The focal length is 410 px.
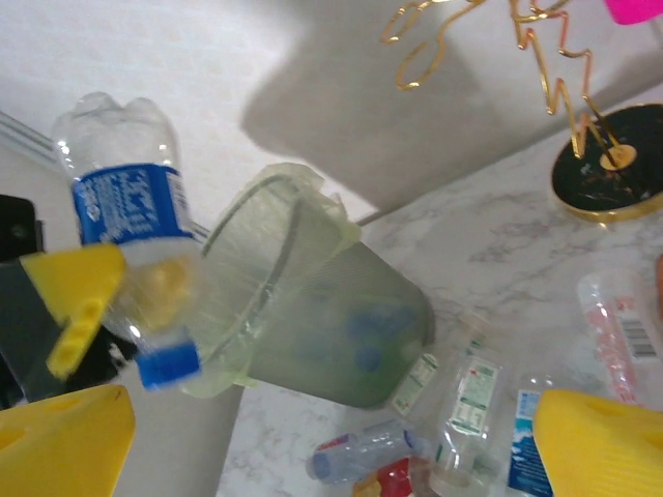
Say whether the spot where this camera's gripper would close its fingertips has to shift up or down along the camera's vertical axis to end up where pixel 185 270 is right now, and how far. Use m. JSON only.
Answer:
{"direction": "up", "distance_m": 0.026}

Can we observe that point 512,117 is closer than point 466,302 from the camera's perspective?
No

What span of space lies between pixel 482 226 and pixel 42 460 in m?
0.615

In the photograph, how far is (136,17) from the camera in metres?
0.562

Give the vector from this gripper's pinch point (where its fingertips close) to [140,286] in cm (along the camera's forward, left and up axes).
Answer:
(10.7, 9.4, 1.9)

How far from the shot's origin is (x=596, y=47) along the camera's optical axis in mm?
510

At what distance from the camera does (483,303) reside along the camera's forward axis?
0.546m

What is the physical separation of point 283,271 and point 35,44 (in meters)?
0.580

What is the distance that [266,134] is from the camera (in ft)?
2.325

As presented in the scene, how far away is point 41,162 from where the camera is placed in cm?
82.2

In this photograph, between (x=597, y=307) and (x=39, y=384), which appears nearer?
(x=39, y=384)

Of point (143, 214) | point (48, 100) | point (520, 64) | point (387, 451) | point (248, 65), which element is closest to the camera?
point (143, 214)

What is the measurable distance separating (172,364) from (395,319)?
0.360m

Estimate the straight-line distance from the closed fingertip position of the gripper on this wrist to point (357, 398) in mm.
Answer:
488

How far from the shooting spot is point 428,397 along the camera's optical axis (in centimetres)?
47.7

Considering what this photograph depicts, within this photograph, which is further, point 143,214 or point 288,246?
point 288,246

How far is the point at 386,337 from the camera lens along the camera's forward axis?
1.687ft

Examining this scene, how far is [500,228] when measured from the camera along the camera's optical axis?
0.584 metres

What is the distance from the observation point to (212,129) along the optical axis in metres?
0.718

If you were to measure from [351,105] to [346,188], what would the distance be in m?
0.197

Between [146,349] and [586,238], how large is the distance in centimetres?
48.9

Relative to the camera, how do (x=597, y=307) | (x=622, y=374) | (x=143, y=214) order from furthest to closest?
(x=597, y=307)
(x=622, y=374)
(x=143, y=214)

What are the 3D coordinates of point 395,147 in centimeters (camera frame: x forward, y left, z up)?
(69.3, -10.9, 17.8)

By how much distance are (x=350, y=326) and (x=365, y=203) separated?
1.308 ft

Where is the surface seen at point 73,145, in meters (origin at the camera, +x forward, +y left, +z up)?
(0.216, 0.138, 0.057)

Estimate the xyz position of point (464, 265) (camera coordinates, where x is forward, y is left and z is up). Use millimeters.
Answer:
(601, -197, -20)

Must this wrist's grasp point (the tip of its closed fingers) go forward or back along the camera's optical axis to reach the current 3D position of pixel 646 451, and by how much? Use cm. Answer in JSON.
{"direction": "back", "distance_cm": 3.0}
